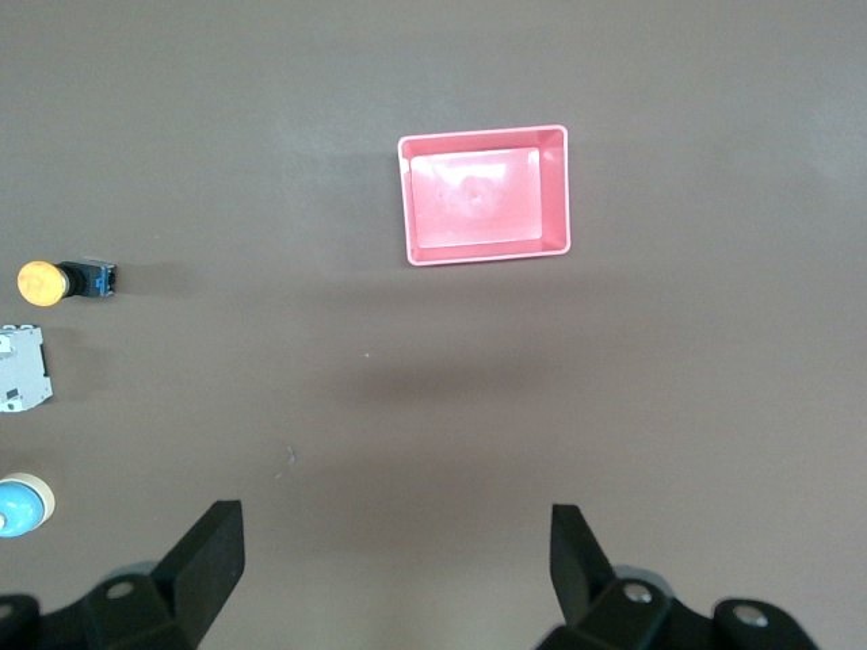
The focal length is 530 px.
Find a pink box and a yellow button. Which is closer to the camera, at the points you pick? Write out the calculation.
Pink box: pixel (485, 192), depth ≈ 51.7 cm
Yellow button: pixel (44, 285), depth ≈ 44.1 cm
Depths: 44.1 < 51.7
Closer: yellow button
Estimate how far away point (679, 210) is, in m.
0.531
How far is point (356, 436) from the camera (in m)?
0.566
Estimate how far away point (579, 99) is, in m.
0.505
